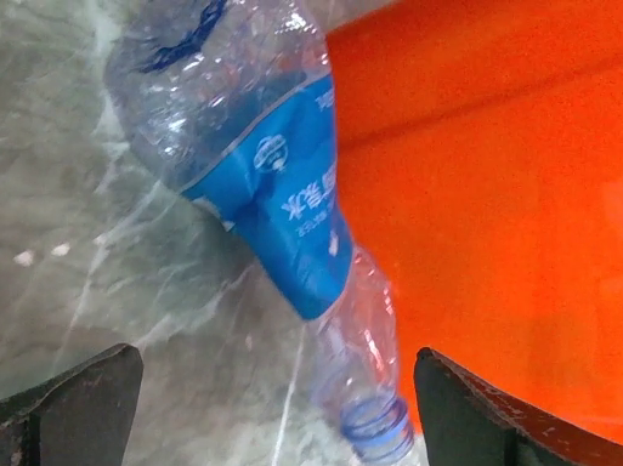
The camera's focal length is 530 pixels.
> What side-to-side motion aligns the claw with the blue label @ (267, 191)?
3 mm left
> Is my end effector aligned on the blue-labelled bottle @ (217, 69) inside 20 mm?
No
> What's the approach distance from the fingertips to the blue label @ (267, 191)?
Approximately 45 mm
> If the hand keeps moving straight where it points, how far until the fingertips are level with the blue-labelled bottle @ (217, 69)?
Approximately 64 mm
